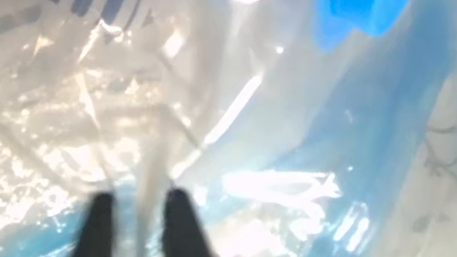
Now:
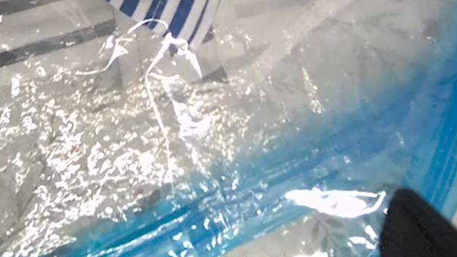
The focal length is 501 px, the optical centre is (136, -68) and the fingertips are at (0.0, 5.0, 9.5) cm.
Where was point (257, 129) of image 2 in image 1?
[203, 117]
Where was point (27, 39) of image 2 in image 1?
out of view
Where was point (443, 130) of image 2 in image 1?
[392, 105]
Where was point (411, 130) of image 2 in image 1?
[361, 107]
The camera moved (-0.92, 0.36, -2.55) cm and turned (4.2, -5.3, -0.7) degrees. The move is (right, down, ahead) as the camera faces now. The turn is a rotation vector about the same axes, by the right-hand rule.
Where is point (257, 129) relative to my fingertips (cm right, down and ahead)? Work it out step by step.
In image 1: (203, 117)
Lens distortion: small
Without the rotation = (203, 117) rotated by (-4.2, 5.3, 0.7) degrees = (251, 165)
Parallax in y = 165 - 129 = 36 px
Pixels from centre = 165 - (-68) = 233 px
Depth = (focal length × move down - pixels from centre × move ahead) / parallax = (501 × 0.36 - 233 × (-2.55)) / 36 = (180.36 - (-594.15)) / 36 = 774.51 / 36 = 21.5 cm
Right of the camera ≈ 5.2 cm
Down from the camera ≈ 8.0 cm
From the fingertips = (right, down, depth) - fingertips = (5.2, 8.0, 21.5) - (0.0, 5.0, 9.5) = (5.2, 3.0, 12.0) cm
Would closing now pinch that exact spot? no
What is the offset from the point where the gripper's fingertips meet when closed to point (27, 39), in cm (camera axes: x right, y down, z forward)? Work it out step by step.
In image 1: out of view, so can't triangulate
Depth by eye ≈ 20.1 cm
Right of the camera ≈ -4.4 cm
Down from the camera ≈ 4.1 cm
From the fingertips = (right, down, depth) - fingertips = (-4.4, 4.1, 20.1) - (0.0, 5.0, 9.5) = (-4.4, -0.9, 10.6) cm
Would closing now pinch that exact spot? no
